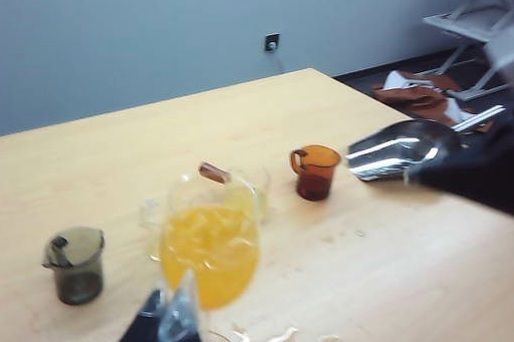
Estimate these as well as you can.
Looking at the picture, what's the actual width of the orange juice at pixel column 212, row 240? 71 mm
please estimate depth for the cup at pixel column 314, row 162 644 mm
